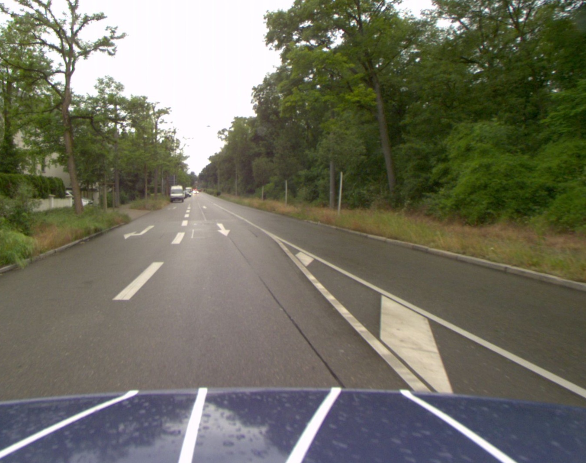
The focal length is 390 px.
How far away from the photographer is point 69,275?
7.37 meters

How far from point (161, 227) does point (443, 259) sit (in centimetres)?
1127

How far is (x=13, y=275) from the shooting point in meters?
7.28

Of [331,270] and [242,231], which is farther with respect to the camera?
[242,231]

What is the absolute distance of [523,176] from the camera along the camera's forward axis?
57.1 ft

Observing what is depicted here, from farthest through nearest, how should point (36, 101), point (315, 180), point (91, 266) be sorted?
point (315, 180), point (36, 101), point (91, 266)

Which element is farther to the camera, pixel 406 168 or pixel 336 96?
pixel 406 168

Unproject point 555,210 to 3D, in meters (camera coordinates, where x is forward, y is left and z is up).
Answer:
(16.14, -8.75, 0.85)

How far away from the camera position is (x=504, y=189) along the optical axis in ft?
57.0

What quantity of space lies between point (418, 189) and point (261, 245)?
14.0 meters

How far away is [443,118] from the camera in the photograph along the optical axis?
2436 centimetres

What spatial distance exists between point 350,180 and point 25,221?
30.0m

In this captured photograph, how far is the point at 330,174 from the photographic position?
36.4m

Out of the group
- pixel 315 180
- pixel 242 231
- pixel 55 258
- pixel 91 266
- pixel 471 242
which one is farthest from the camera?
pixel 315 180

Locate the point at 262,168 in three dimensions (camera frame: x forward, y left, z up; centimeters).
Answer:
(3682, 317, 582)

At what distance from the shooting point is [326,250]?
11381mm

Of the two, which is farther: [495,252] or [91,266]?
[495,252]

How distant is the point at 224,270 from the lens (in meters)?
8.14

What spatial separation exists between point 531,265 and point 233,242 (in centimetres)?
696

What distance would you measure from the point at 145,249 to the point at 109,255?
1143mm

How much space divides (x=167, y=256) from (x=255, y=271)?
2862 mm

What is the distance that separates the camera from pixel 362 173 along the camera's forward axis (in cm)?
3129

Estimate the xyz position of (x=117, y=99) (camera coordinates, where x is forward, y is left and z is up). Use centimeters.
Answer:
(1599, 789, 587)
